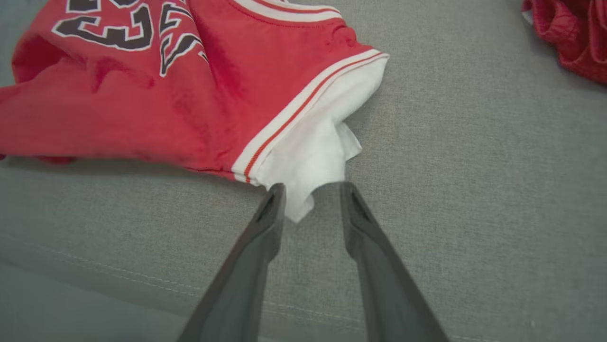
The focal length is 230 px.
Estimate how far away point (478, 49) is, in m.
0.214
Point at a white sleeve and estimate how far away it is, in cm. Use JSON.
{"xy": [308, 152], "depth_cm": 14.2}
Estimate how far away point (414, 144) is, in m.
0.180
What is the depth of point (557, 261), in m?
0.146
